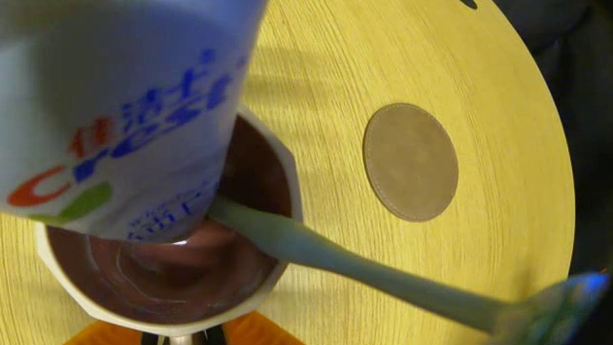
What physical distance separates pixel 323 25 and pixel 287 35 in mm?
55

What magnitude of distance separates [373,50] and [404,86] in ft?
0.19

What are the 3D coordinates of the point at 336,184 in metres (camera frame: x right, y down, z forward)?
(0.027, 0.011, 0.272)

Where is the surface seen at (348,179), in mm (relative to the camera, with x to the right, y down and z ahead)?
(38, 7, 278)

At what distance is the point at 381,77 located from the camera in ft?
1.07

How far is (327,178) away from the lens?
27.0 cm

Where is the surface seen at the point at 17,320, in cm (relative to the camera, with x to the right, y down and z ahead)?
(-20.9, 14.0, 13.6)

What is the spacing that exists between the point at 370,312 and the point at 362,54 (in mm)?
292

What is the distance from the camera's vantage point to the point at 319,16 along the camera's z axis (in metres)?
0.32

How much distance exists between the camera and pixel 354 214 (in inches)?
10.73

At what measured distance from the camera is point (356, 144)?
29.0 cm

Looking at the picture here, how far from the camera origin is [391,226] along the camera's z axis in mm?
287

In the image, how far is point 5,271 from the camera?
0.466 feet

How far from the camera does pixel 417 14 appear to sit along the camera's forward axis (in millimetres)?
408

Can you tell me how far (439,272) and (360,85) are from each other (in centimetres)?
23.6

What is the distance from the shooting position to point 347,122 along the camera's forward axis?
293 millimetres
